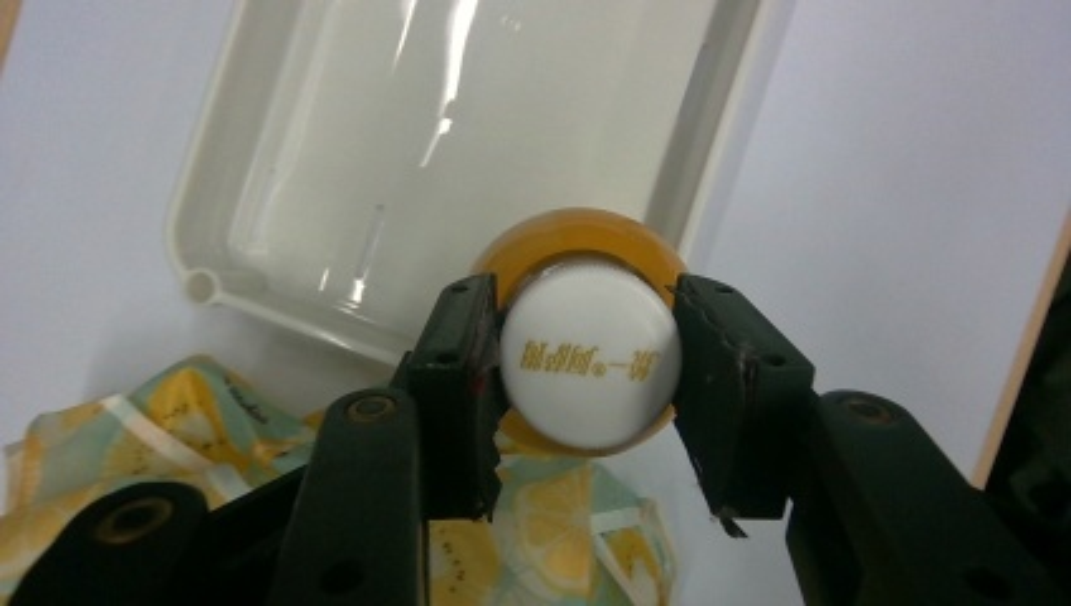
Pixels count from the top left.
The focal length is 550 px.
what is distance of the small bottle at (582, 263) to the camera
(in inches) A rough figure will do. 4 inches
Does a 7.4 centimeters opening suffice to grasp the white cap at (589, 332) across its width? Yes
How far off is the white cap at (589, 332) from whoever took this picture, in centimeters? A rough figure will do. 9 centimeters
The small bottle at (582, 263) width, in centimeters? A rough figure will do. 3 centimeters
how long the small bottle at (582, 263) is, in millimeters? 48 millimeters
